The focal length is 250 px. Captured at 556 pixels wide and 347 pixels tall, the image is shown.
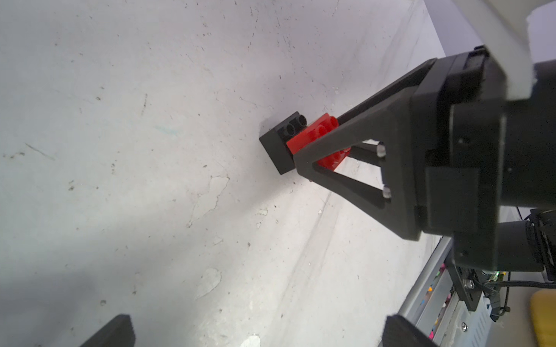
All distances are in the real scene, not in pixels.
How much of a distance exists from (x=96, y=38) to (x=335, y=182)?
15.6cm

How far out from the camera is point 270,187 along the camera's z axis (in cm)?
18.9

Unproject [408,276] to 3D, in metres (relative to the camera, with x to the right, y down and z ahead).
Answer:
(0.135, 0.101, 0.272)

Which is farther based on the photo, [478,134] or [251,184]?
[251,184]

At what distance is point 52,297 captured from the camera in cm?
10.1

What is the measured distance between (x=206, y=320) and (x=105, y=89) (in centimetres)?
13.1

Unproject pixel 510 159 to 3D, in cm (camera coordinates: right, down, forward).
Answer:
(8.7, -0.5, 10.2)

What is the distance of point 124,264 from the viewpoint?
0.120 metres

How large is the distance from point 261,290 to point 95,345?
0.342 feet

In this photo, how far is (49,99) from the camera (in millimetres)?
118

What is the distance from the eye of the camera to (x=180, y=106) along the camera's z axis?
6.31 inches

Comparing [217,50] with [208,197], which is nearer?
[208,197]

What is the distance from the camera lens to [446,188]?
97mm

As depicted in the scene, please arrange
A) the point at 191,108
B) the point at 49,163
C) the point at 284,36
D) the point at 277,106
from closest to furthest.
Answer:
the point at 49,163 → the point at 191,108 → the point at 277,106 → the point at 284,36

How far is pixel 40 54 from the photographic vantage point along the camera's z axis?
0.121 meters

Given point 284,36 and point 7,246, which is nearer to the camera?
point 7,246

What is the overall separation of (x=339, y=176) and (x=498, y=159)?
0.080 metres

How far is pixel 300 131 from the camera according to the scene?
0.631 ft

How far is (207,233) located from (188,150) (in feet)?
0.161

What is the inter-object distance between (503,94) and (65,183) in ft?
0.577

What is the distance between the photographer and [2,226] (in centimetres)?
9.7

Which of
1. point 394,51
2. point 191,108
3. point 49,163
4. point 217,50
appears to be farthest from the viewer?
point 394,51

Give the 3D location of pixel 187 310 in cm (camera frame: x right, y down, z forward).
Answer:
(-4.9, 6.9, 13.2)
